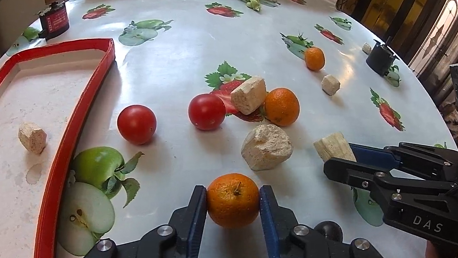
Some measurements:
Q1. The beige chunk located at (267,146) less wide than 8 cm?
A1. yep

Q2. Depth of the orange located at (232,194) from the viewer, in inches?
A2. 4.4 in

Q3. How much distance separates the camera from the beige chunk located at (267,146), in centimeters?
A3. 15.3 cm

